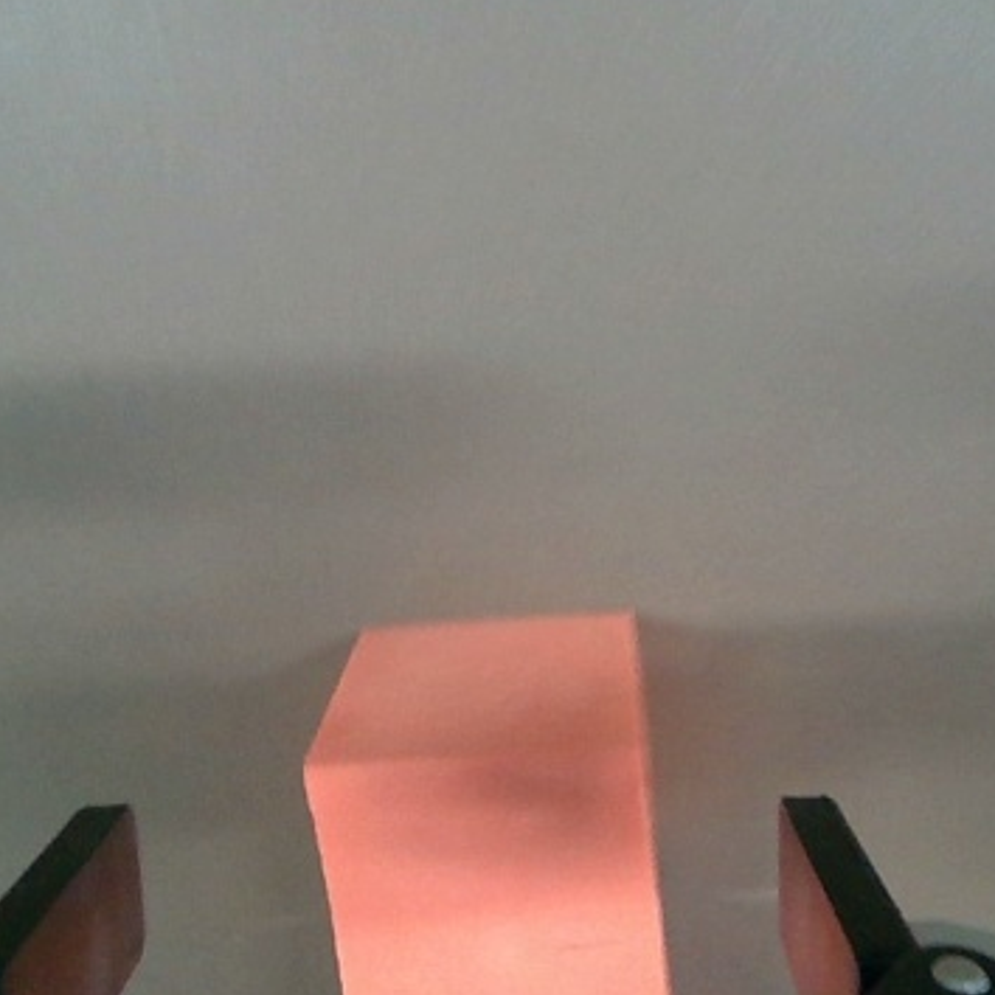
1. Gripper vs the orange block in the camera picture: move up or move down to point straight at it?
For the jaws to point directly at the orange block, the camera frame direction is down.
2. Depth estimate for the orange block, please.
Judging by eye, the orange block is 0.193 meters from the camera.
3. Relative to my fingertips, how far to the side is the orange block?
The left-right offset of the orange block with respect to the end effector is 0.003 meters right.
